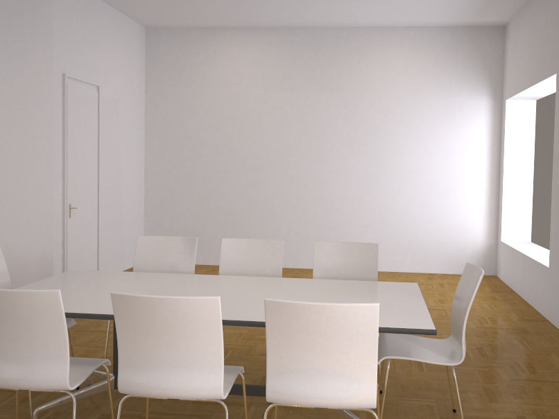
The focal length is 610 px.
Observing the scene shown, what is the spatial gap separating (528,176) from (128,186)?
554 cm

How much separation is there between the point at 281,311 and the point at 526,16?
6157mm

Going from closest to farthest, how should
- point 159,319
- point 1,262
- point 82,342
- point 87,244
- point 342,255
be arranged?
1. point 159,319
2. point 1,262
3. point 342,255
4. point 82,342
5. point 87,244

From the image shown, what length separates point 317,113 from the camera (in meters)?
8.86

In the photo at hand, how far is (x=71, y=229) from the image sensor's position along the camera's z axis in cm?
710

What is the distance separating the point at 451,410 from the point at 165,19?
22.1 feet

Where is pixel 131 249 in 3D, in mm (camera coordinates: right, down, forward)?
(-2111, 568, 8908)

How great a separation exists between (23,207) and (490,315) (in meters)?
4.70

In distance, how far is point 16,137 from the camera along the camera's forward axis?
572 centimetres

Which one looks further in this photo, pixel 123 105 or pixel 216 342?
pixel 123 105

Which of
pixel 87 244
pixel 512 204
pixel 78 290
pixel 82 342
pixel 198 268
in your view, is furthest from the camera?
pixel 198 268

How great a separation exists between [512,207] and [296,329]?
6.57 meters

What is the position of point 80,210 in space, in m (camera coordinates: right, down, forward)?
(-2.31, 0.01, 7.29)

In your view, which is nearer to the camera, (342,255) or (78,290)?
(78,290)

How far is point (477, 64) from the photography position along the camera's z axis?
27.8 ft

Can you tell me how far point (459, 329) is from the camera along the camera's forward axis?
3.48 meters

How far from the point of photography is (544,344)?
520 cm

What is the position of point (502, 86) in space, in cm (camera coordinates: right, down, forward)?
(312, -172, 844)

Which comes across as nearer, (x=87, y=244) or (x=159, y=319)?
(x=159, y=319)

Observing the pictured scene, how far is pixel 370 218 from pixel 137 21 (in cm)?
436

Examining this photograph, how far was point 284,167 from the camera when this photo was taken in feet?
29.5

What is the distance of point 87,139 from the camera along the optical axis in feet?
24.3

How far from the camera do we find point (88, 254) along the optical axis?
24.7 feet
